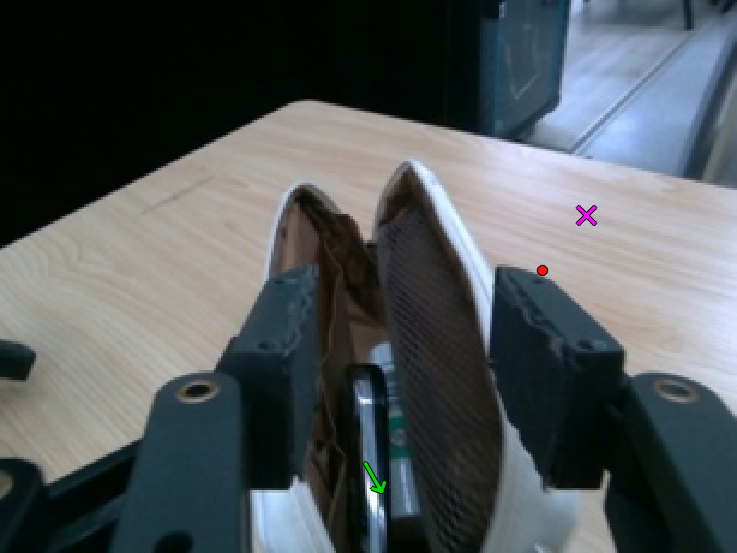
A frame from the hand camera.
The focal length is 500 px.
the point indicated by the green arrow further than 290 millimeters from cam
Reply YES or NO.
NO

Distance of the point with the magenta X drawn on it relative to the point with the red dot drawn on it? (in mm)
78 millimeters

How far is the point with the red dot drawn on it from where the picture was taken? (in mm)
346 millimeters

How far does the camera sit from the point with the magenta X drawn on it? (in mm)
389 millimeters

